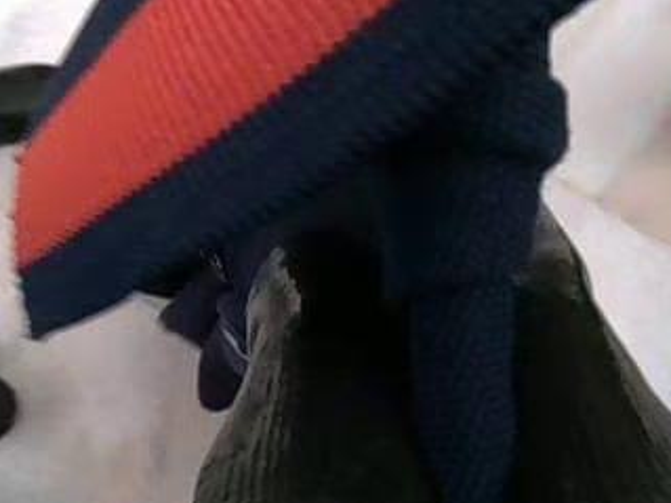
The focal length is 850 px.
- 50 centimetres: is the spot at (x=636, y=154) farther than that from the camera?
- Yes
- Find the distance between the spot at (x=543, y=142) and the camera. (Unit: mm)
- Roughly 66 millimetres from the viewpoint.
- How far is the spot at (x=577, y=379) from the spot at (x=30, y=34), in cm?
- They're about 75.7 centimetres apart.
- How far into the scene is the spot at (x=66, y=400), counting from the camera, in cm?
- Approximately 70.2 centimetres.
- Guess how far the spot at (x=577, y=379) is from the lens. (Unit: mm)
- 61 millimetres from the camera.
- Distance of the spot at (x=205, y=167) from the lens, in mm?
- Its depth is about 71 millimetres.
